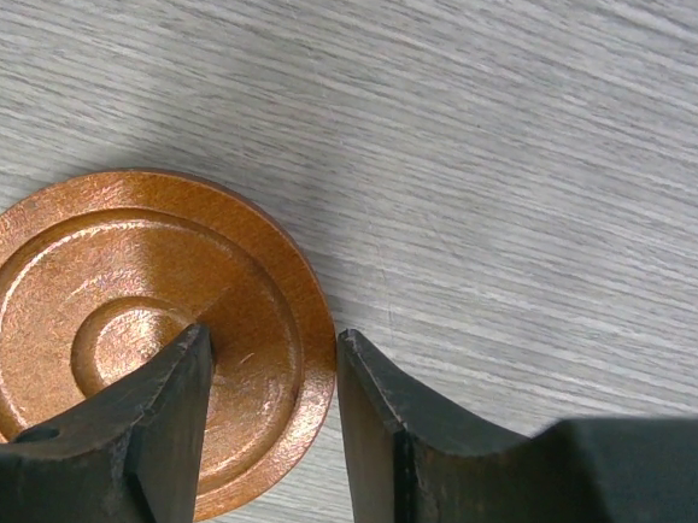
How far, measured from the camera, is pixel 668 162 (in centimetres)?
16.3

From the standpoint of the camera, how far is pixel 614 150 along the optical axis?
15.9cm

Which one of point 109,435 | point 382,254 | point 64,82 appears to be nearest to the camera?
point 109,435

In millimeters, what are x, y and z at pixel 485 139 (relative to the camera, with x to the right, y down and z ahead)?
(37, -34, 151)

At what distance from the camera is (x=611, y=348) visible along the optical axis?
0.583 ft

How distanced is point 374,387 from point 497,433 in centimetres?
2.6

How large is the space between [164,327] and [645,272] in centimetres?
14.6

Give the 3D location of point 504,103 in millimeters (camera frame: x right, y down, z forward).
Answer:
(42, -43, 149)

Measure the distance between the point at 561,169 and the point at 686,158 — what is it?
38 millimetres

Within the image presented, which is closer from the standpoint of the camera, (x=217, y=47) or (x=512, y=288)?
(x=217, y=47)

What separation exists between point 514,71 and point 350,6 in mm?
47

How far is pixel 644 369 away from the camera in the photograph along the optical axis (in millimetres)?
183

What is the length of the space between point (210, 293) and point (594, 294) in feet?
0.39

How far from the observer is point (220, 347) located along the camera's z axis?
14.1cm

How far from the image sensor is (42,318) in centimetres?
13.1

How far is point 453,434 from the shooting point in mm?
75

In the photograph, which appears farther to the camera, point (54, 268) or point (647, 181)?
point (647, 181)

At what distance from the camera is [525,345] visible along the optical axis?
172 mm

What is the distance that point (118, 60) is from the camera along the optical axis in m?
0.13

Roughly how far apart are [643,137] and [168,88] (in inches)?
5.23

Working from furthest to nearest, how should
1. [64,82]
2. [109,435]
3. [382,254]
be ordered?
1. [382,254]
2. [64,82]
3. [109,435]

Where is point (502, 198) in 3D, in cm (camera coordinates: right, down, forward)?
(4.3, -1.8, 15.6)
